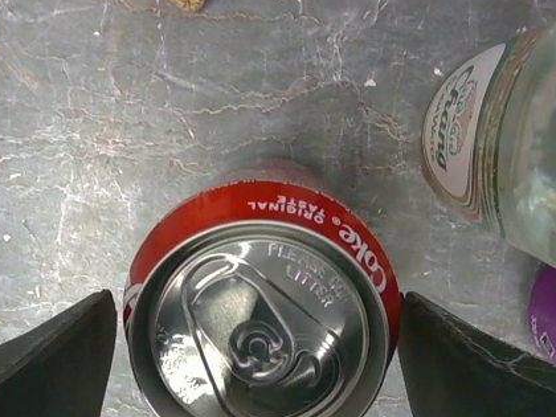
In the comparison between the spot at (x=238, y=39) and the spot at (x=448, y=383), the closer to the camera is the spot at (x=448, y=383).
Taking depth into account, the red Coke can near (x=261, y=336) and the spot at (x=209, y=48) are 13.3 centimetres apart.
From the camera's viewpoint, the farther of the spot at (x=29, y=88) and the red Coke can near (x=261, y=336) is the spot at (x=29, y=88).
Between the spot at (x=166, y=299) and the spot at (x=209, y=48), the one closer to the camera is the spot at (x=166, y=299).
